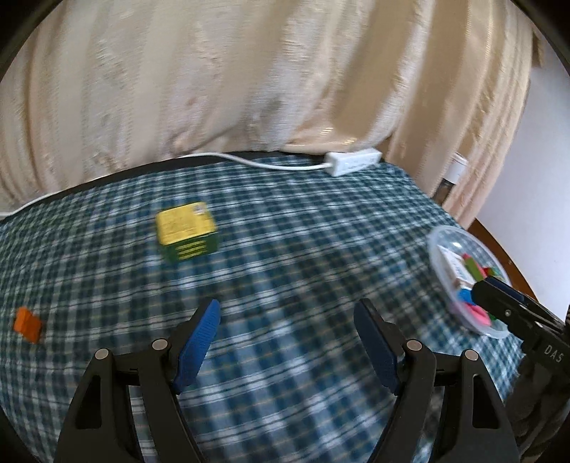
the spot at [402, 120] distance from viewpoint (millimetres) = 501
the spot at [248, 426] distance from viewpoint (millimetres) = 125
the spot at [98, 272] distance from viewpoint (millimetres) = 191
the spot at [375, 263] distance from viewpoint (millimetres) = 274
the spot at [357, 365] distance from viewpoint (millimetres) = 176
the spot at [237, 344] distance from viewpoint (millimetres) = 177
